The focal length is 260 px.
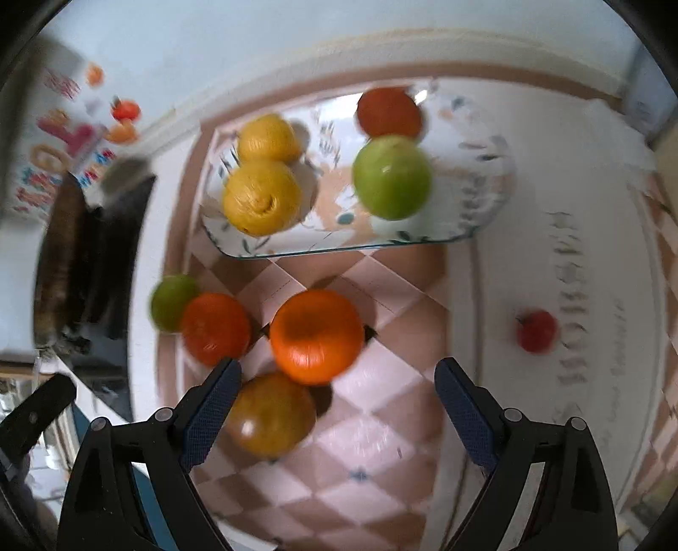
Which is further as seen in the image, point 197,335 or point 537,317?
point 197,335

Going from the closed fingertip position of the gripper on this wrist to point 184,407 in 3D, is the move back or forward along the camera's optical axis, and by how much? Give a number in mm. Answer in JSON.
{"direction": "back", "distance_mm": 59}

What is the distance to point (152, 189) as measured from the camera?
12.55 inches

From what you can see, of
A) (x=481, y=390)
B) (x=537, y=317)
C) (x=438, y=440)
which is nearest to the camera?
(x=481, y=390)

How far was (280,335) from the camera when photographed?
0.519ft

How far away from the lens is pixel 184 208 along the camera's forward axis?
277mm

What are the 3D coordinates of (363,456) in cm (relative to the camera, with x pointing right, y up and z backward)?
(2.0, -13.2, -17.4)

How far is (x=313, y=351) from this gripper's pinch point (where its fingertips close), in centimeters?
2.5

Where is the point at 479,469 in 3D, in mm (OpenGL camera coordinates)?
(110, -140, -144)

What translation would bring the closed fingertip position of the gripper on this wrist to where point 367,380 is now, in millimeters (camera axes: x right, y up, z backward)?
(20, -32, -54)

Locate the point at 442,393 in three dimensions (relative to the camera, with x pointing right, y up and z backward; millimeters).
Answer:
(44, -45, -98)

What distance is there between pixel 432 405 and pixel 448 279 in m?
0.09

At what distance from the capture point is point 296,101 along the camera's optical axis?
252mm

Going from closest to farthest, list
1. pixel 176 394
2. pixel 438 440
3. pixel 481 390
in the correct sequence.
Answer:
pixel 481 390
pixel 438 440
pixel 176 394

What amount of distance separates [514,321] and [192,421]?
0.20 metres

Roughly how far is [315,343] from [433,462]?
0.13 m

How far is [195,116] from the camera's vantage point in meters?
0.28

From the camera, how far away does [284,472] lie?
18.9cm

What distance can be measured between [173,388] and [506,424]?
0.31 meters

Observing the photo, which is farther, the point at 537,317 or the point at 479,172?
the point at 479,172

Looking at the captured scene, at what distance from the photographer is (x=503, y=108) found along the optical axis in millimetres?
177

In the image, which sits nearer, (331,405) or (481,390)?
(481,390)

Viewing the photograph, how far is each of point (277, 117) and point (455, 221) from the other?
16.9 cm

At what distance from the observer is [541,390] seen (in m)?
0.14

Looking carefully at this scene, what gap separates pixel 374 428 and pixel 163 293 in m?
0.21

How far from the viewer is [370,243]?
17.0 centimetres

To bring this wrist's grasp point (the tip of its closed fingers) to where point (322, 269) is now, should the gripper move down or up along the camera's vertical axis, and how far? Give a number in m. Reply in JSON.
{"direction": "up", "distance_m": 0.051}
